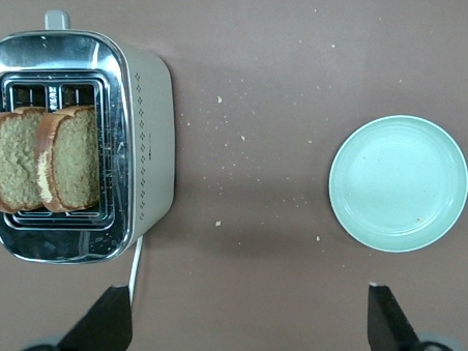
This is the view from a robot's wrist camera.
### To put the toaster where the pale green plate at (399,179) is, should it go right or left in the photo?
right

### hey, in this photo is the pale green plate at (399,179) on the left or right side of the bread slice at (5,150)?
right

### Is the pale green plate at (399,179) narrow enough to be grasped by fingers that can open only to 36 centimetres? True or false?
True.

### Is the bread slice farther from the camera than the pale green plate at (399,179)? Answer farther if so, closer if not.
closer

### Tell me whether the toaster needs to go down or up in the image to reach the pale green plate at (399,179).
down

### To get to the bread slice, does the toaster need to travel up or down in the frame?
down

